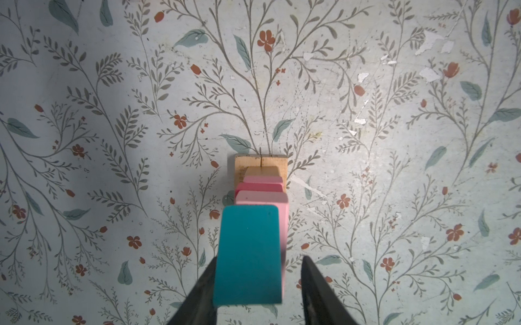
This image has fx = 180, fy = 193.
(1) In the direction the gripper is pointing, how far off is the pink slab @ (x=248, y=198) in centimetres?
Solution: 2.3
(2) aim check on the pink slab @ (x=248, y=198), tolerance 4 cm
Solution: yes
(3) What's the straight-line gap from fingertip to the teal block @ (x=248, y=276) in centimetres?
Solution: 1.8
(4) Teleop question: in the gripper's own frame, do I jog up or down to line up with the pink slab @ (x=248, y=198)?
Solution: up
